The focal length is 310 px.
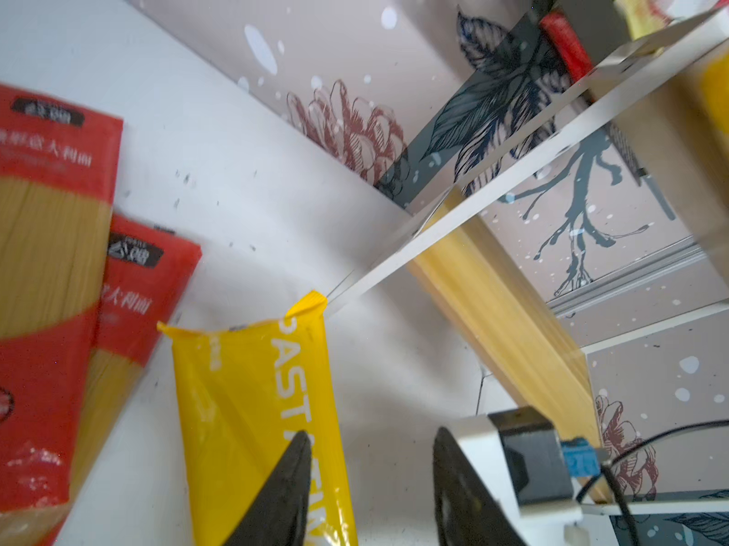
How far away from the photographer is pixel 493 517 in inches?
2.46

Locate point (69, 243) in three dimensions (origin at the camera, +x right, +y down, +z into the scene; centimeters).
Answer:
(-20.1, -1.9, 21.4)

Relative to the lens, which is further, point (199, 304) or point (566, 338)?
point (566, 338)

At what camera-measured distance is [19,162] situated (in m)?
0.218

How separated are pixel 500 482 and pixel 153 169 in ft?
1.248

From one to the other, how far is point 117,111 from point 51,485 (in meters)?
0.324

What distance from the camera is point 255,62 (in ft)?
1.586

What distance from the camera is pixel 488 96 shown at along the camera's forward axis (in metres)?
0.514

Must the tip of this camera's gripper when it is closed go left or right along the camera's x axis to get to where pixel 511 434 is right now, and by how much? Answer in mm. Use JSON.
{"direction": "right", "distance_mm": 65}

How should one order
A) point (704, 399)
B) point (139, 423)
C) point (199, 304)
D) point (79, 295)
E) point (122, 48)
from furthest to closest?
point (704, 399) > point (122, 48) > point (199, 304) > point (139, 423) > point (79, 295)

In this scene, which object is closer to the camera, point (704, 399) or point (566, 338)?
point (566, 338)

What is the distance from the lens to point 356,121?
0.548m

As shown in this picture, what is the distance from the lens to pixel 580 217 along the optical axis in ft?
2.252

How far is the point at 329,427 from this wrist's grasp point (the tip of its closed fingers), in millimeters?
82

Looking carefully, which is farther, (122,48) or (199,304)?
(122,48)

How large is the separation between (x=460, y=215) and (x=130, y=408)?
0.268 metres

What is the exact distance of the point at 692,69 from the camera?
13.5 cm

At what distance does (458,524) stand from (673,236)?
949 mm

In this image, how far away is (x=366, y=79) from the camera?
1.640ft

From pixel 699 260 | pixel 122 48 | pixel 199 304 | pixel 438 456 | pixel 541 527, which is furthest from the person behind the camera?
pixel 699 260

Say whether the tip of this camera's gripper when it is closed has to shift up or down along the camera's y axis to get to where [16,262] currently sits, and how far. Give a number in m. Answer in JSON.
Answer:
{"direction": "up", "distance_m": 0.055}

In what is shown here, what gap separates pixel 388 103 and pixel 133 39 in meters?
0.359

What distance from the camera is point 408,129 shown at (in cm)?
55.9

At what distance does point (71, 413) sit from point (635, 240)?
0.987 m

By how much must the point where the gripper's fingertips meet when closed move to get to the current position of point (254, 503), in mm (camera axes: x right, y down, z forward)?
(-25, -2, -27)

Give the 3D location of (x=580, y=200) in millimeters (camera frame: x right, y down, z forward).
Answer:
(470, -149, 656)

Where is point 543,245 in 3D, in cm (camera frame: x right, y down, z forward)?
(44.5, -6.6, 75.2)
